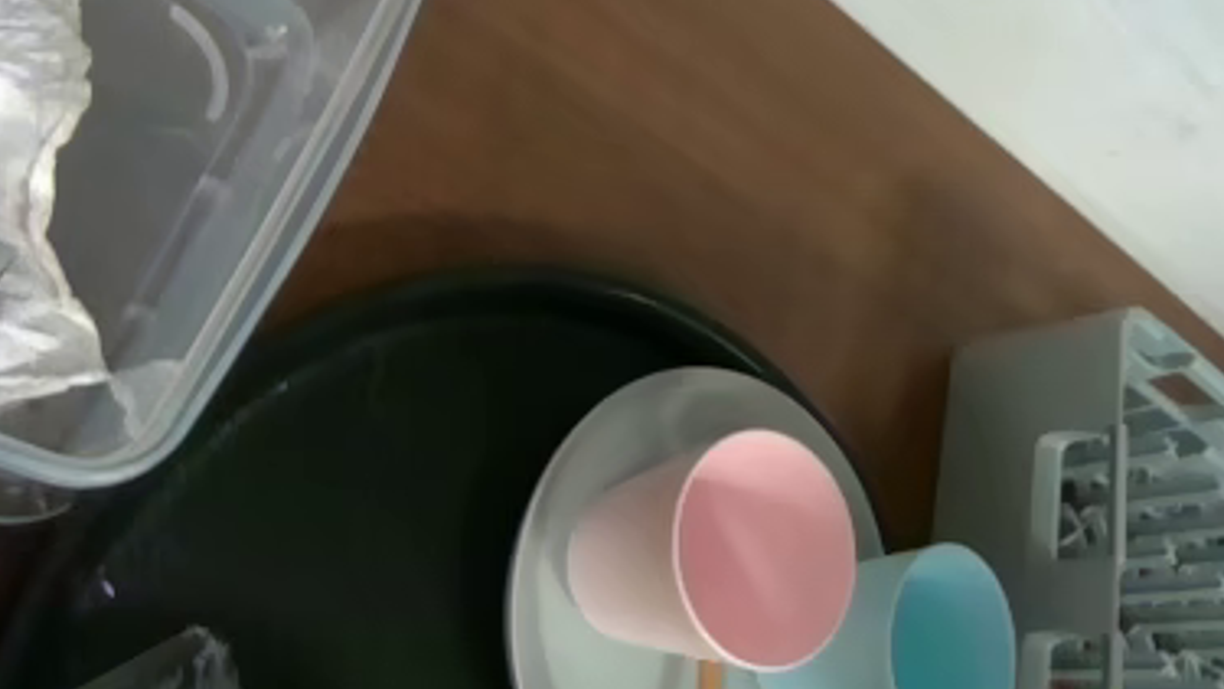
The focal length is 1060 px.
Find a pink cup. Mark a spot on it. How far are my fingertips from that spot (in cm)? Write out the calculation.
Where the fingertips would meet: at (750, 684), depth ≈ 9.5 cm
Pink cup: at (713, 546), depth ≈ 34.3 cm
Forward = object depth - fingertip depth = 34.3 - 9.5 = 24.8 cm
Right of the fingertips ≈ -1.5 cm
Down from the fingertips ≈ 4.3 cm
Total distance = √(forward² + right² + down²) = √(24.8² + (-1.5)² + 4.3²) = 25.2 cm
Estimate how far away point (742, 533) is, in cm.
34.8
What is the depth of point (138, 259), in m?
0.321
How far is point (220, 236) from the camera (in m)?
0.332
